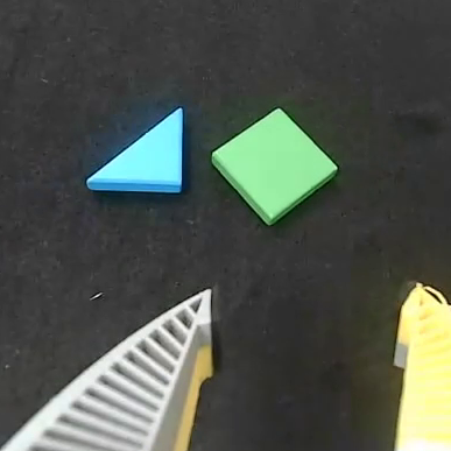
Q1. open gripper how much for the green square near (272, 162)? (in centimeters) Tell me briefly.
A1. The green square near (272, 162) measures 3.5 centimeters across.

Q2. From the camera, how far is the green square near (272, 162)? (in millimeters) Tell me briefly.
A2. The green square near (272, 162) lies at roughly 199 millimeters from the camera.

